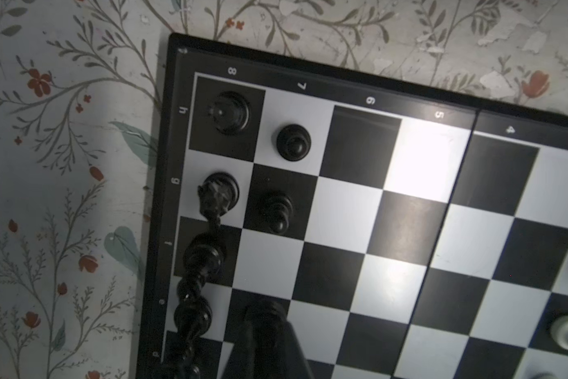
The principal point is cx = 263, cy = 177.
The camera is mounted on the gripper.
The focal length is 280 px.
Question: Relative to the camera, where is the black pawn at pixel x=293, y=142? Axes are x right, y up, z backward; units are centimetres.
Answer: 1.3, 1.6, -12.2

